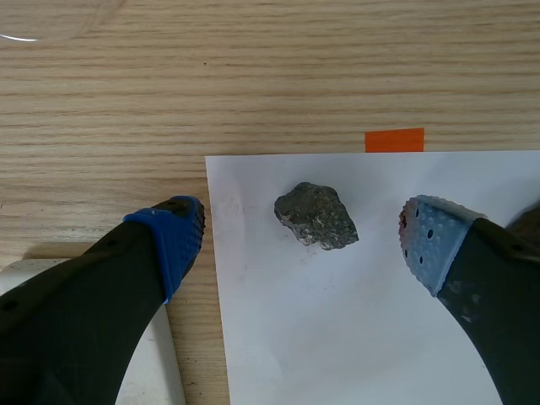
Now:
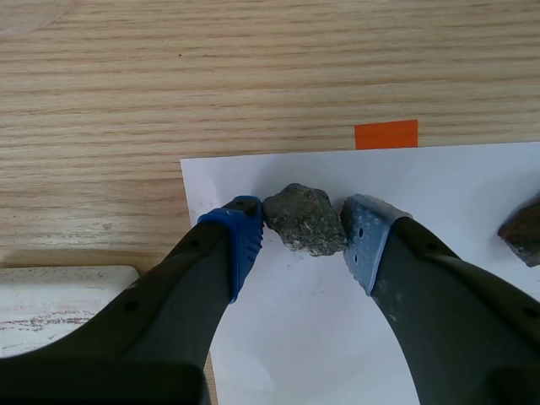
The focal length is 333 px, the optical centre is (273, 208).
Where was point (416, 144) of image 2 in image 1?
[422, 149]
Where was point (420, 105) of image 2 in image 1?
[427, 114]
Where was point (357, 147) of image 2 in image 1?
[367, 151]
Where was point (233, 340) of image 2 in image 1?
[243, 333]
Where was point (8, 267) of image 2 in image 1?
[33, 258]
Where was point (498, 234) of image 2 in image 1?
hidden
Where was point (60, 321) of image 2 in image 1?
hidden
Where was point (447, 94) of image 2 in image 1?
[452, 105]
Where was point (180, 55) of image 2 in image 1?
[205, 63]
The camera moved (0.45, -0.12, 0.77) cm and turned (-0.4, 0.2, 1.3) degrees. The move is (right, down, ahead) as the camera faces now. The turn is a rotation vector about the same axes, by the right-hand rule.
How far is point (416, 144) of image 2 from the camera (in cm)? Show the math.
Match in image 1: (422, 149)
Lens distortion: small
Without the rotation = (422, 149) rotated by (0.4, -0.2, -1.3) degrees = (419, 143)
Disparity in x = 419 - 416 = 3 px, too small to triangulate
Depth by eye: about 10.8 cm
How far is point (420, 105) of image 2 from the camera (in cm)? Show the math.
Match in image 1: (427, 114)
Lens distortion: small
Without the rotation = (427, 114) rotated by (0.4, -0.2, -1.3) degrees = (424, 108)
Disparity in x = 424 - 420 = 4 px, too small to triangulate
Depth by eye: about 10.4 cm
